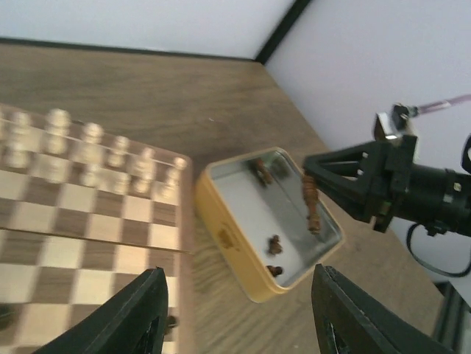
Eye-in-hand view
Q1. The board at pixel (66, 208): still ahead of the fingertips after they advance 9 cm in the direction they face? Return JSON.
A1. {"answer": true}

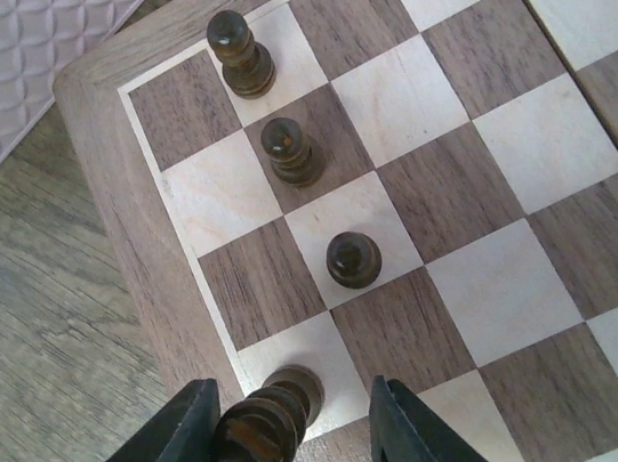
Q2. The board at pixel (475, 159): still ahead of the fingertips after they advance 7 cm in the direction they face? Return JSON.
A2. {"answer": false}

